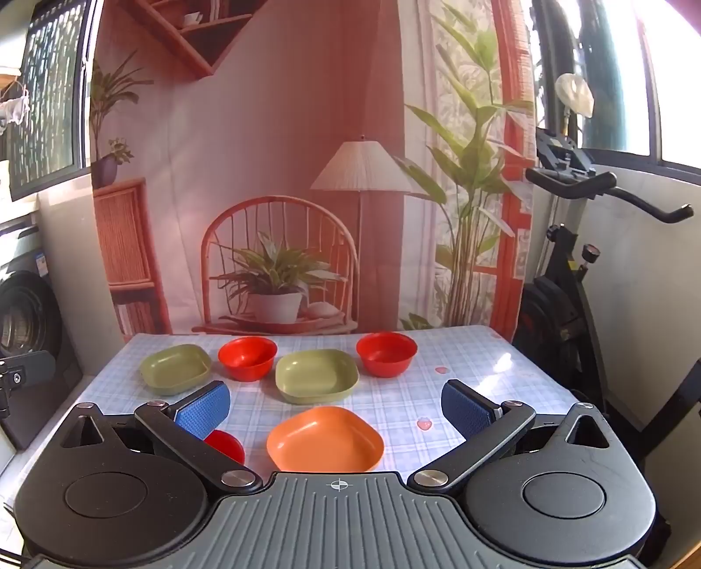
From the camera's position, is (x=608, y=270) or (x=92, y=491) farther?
(x=608, y=270)

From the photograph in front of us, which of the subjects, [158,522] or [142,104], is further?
[142,104]

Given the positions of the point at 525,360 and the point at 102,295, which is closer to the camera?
the point at 525,360

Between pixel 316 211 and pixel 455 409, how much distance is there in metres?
0.727

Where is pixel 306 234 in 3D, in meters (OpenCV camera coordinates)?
(-0.072, -0.177, 0.808)

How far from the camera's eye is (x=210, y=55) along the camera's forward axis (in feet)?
1.962

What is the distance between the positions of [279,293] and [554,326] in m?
0.830

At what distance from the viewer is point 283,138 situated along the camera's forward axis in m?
0.703

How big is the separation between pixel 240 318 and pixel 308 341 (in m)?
0.242

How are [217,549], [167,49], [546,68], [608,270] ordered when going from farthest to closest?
[546,68], [608,270], [167,49], [217,549]

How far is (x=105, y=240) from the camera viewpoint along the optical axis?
0.775 metres

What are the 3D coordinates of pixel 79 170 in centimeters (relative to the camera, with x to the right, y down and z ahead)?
(-118.2, -62.4, 107.0)

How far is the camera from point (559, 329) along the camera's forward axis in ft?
2.667

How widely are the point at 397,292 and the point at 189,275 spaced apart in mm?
577

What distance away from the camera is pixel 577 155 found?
743 mm

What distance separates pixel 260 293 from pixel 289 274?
9.8cm

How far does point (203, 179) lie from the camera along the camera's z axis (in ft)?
2.407

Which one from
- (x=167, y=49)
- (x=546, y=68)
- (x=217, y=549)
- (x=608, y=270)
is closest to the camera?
(x=217, y=549)

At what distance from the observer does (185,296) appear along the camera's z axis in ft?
2.826

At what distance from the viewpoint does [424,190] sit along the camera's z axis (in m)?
0.771

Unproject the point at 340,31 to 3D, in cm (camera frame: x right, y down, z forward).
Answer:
(1.2, -66.7, 59.1)

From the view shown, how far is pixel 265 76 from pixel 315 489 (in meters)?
0.840

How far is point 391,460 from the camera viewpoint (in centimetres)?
43.4
